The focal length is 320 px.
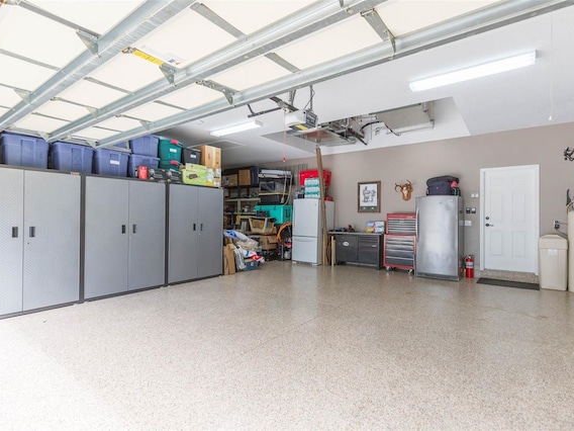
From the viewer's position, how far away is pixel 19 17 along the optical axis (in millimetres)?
1928

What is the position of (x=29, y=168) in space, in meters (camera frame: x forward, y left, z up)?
(4.03, 3.22, 0.59)

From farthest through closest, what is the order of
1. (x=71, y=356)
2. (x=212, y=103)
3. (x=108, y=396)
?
(x=212, y=103) > (x=71, y=356) > (x=108, y=396)

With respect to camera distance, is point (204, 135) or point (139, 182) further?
point (204, 135)

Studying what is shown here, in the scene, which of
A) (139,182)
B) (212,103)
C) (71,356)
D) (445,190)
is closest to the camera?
(71,356)

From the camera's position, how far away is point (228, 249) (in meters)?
6.55

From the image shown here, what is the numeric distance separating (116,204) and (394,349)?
14.0 ft

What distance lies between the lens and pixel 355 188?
8079mm

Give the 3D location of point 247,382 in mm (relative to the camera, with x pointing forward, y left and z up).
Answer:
(2252, 280, -1181)

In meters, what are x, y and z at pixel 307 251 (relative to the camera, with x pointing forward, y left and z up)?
(7.96, -0.52, -0.90)

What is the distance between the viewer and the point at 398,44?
207 centimetres

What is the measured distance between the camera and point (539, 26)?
275 centimetres

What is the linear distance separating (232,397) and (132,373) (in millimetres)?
868

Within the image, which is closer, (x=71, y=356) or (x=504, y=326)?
(x=71, y=356)

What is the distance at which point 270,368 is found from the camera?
247cm

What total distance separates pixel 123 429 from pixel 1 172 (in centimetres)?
363

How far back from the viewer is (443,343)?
2959 mm

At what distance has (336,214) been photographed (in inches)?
333

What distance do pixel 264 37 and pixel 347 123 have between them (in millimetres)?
4913

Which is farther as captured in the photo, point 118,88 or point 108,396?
point 118,88

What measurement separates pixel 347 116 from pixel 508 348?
3.98m

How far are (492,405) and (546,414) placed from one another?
278mm

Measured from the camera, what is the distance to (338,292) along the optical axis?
5.02m
